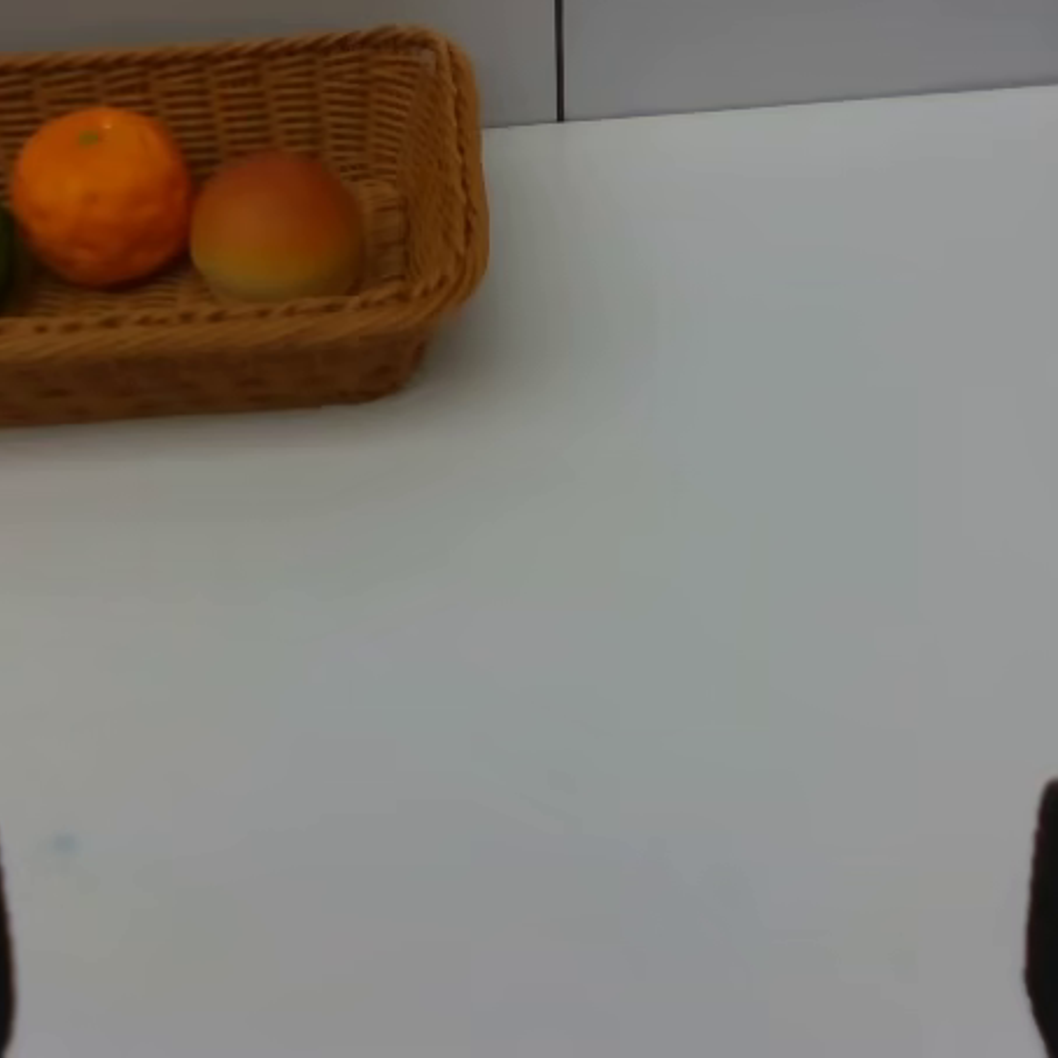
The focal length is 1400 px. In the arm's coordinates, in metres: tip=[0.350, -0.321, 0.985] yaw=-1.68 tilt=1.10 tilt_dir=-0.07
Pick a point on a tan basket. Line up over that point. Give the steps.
Tan basket: pixel (96, 371)
Where the gripper would land: below the image
Error right in the image ~ -0.159 m
Error up in the image ~ 0.318 m
Image right, in the arm's axes = (cos(yaw), sin(yaw)) = (cos(-1.68), sin(-1.68)) = (-0.109, -0.994)
Image up, in the arm's axes = (-sin(yaw), cos(yaw)) = (0.994, -0.109)
Move = error right * image right + error up * image up = -0.159 * (-0.109, -0.994) + 0.318 * (0.994, -0.109) = (0.333, 0.123) m
Goal = tip + move = (0.350, -0.321) + (0.333, 0.123) = (0.683, -0.198) m
Length of the move = sqrt(0.333**2 + 0.123**2) = 0.355 m
Lined up before the move (within 0.02 m)? 0.355 >= 0.02, so no
